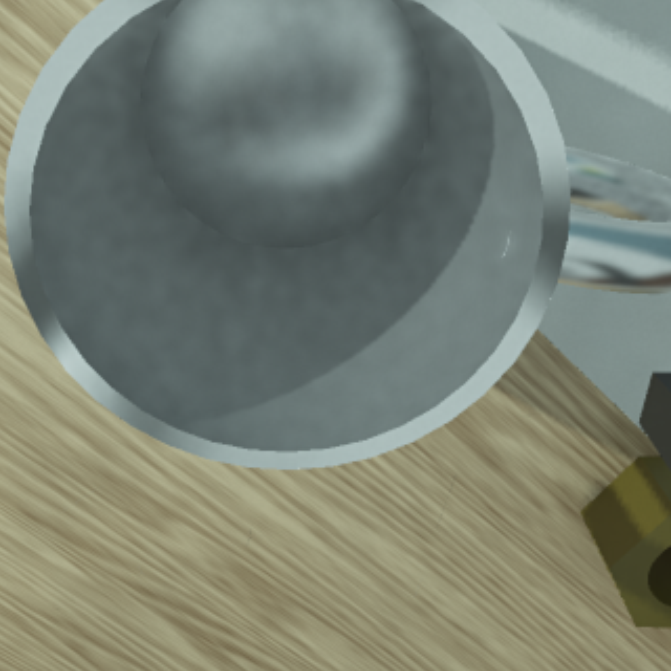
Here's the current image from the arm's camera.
Prompt: Where does the mug at (313, 204) sit laterally compared with the fingertips?
Response: right by 0.3cm

Prompt: Where does the point at (634, 479) sit laterally compared with the fingertips?
Response: right by 8.7cm

Prompt: How far is the mug at (313, 204) from me, looking through this camera?
Response: approximately 16.2cm

Prompt: What's the approach distance from the fingertips to the point at (634, 479)?
Response: approximately 6.2cm

